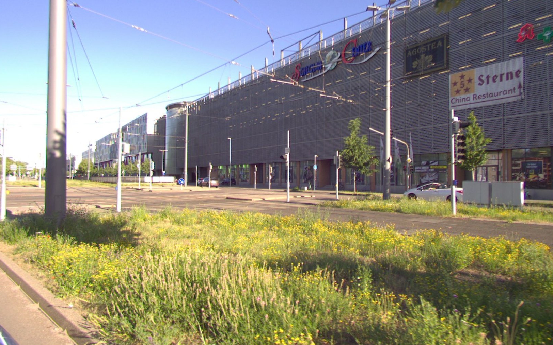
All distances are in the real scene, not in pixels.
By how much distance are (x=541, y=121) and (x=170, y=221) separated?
113ft

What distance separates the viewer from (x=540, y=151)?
31.8 m

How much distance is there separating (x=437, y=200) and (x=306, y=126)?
38.4m

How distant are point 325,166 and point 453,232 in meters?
45.8

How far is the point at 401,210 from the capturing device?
16.1 m

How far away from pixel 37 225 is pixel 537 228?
14832 mm

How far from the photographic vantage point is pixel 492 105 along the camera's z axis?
3430 centimetres

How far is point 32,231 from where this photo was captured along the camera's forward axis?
7603mm

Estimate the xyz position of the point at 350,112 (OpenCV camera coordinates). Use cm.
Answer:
(1064, -844, 4929)

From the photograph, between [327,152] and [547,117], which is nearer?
[547,117]

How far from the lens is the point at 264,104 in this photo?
67.4m

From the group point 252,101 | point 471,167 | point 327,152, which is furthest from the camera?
point 252,101

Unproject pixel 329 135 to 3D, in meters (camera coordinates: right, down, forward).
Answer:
(8.29, -5.75, 53.49)

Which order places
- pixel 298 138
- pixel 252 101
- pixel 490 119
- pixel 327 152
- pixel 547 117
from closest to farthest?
pixel 547 117 → pixel 490 119 → pixel 327 152 → pixel 298 138 → pixel 252 101

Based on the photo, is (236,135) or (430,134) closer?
(430,134)

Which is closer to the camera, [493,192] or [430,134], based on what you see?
[493,192]

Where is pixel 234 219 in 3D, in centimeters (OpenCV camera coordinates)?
(-135, 145, 1079)

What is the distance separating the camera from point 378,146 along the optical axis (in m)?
45.4

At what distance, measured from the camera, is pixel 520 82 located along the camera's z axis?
106 ft

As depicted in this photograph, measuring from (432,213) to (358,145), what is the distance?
2340 centimetres

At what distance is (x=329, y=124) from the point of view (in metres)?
53.3

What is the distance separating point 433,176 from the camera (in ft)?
131

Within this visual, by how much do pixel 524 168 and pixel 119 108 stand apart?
3534 centimetres
